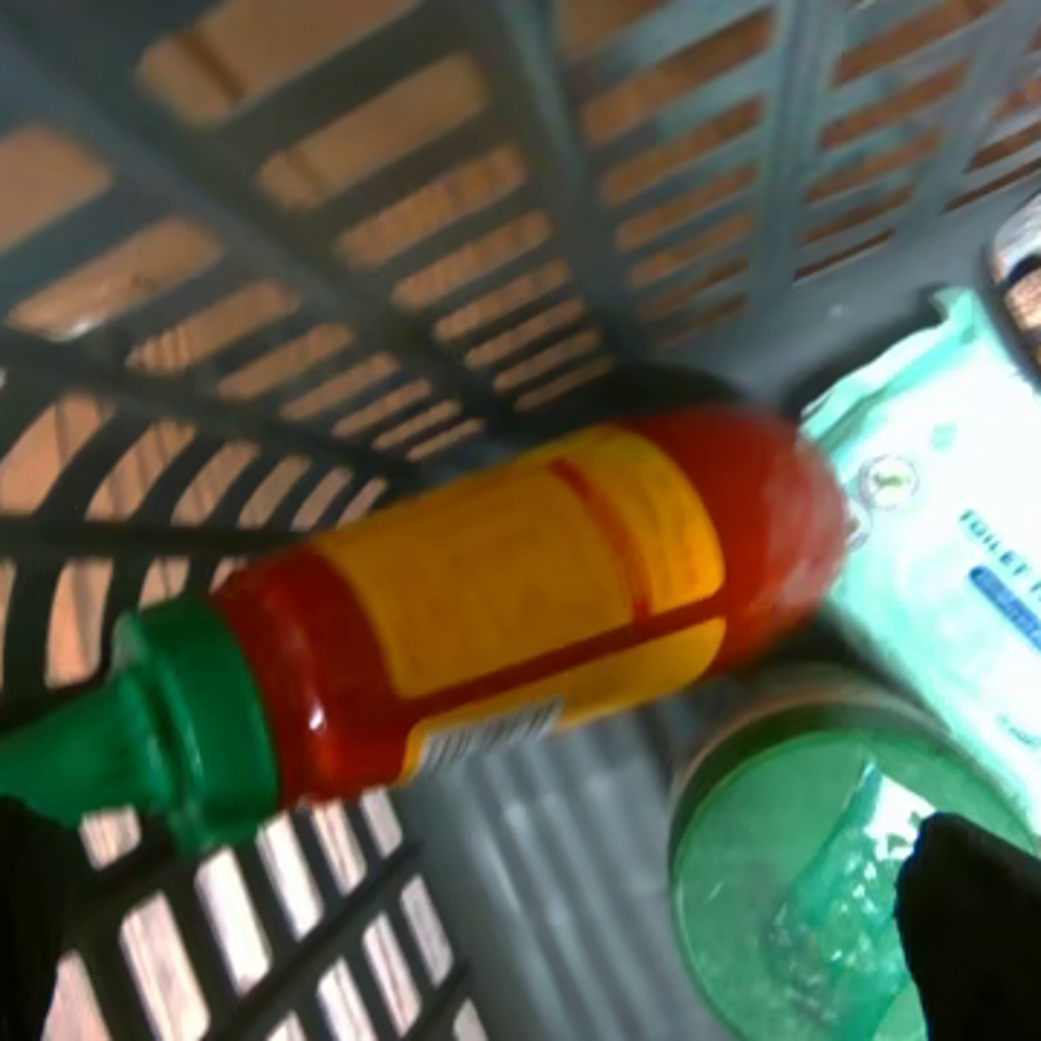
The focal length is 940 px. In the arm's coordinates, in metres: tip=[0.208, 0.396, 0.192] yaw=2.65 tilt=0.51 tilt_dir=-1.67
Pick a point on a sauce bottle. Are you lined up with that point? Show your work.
Sauce bottle: at (524, 602)
Going straight down, the gripper lands at: (555, 721)
Offset right in the picture ≈ -0.005 m
Offset up in the picture ≈ 0.021 m
Picture right, in the arm's axes = (cos(yaw), sin(yaw)) = (cos(2.65), sin(2.65)) = (-0.882, 0.472)
Picture up, in the arm's axes = (-sin(yaw), cos(yaw)) = (-0.472, -0.882)
Move = offset right × picture right + offset up × picture up = -0.005 × (-0.882, 0.472) + 0.021 × (-0.472, -0.882) = (-0.006, -0.021) m
Target = tip + move = (0.208, 0.396) + (-0.006, -0.021) = (0.202, 0.375) m
Length of the move = √((-0.006)² + (-0.021)²) = 0.022 m
Lined up (within 0.02 m)? 0.022 ≥ 0.02, so no
